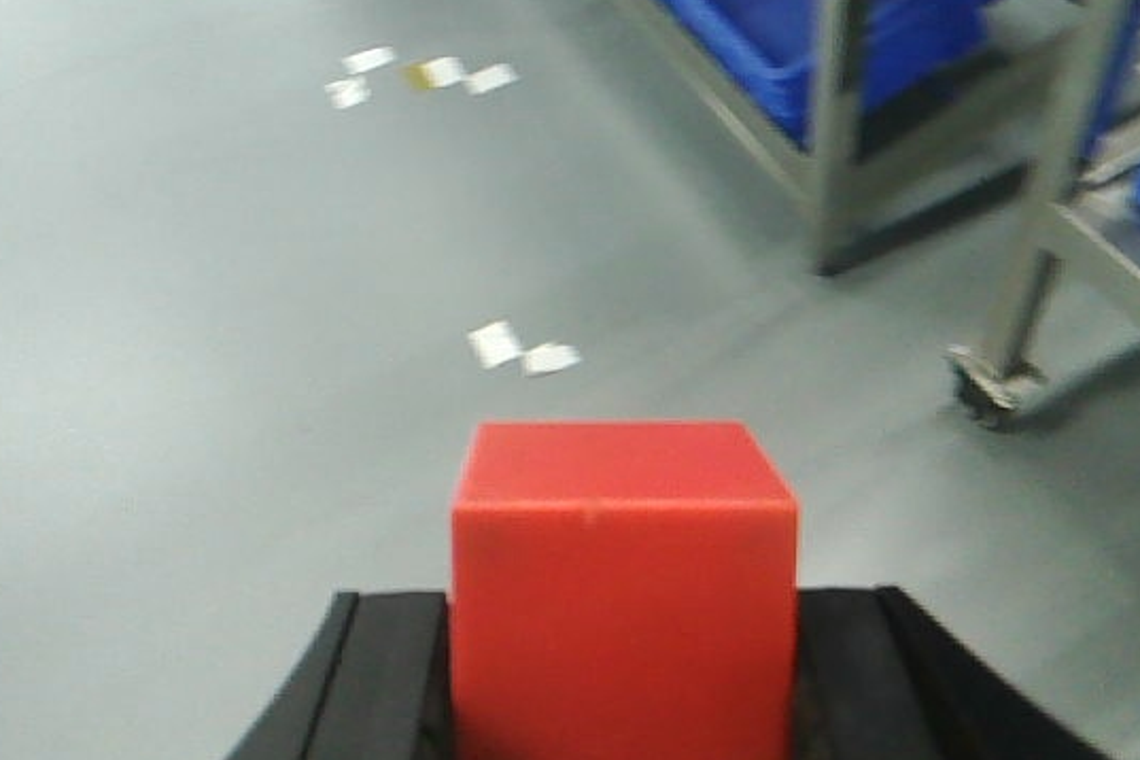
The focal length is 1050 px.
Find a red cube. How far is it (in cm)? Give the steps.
Position in the image: (625, 618)
Edge pixels: (451, 622), (795, 622)
Span in the image = 795 - 451 = 344 px
True span ≈ 3.5 cm
Distance from the camera = focal length · true span / span in the image = 1050 · 3.5 / 344 = 10.7 cm
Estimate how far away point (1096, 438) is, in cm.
129.8
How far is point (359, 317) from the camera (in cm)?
115.6
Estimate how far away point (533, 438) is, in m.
0.126
